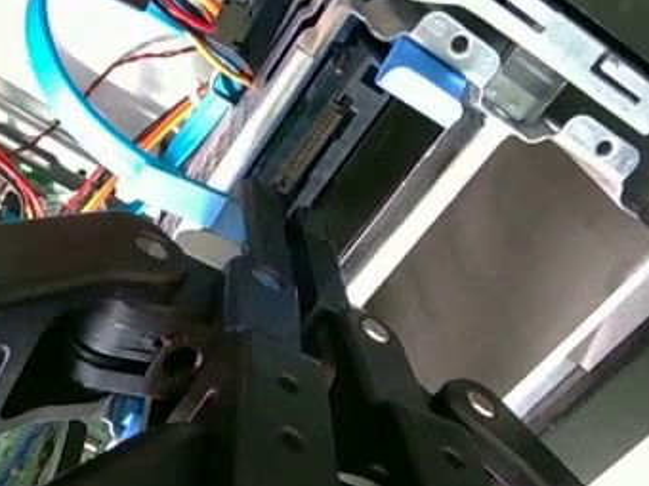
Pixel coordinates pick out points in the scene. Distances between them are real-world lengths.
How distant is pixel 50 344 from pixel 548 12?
9.6cm

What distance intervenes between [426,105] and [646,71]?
0.036 m

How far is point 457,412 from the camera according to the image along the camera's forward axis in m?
0.117

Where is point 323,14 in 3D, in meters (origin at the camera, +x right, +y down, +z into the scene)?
(-0.001, -0.046, 0.157)

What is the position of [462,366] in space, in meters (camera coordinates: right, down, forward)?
(0.041, 0.038, 0.235)

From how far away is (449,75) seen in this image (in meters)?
0.146

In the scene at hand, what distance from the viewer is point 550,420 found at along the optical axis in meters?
0.167

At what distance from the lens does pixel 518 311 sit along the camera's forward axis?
0.215m

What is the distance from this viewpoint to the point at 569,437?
6.60 inches

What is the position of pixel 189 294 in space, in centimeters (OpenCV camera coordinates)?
(-2.1, 0.8, 11.4)

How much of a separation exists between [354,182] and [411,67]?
28 millimetres

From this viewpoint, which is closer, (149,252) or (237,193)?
(149,252)

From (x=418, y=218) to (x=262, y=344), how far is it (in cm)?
7.2

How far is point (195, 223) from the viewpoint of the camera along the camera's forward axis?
15.3cm

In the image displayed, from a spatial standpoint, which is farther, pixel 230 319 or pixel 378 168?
pixel 378 168

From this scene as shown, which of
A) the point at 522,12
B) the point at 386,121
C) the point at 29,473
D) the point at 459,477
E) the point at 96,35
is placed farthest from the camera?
the point at 29,473

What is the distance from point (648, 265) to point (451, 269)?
12.2 centimetres

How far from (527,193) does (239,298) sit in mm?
163

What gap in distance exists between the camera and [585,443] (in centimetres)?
16.8

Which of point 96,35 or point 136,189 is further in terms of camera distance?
point 96,35

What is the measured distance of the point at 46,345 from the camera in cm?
10.5

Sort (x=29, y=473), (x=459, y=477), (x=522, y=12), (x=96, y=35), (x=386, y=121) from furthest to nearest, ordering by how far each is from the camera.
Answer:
1. (x=29, y=473)
2. (x=96, y=35)
3. (x=386, y=121)
4. (x=522, y=12)
5. (x=459, y=477)

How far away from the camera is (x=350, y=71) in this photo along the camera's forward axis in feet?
0.501
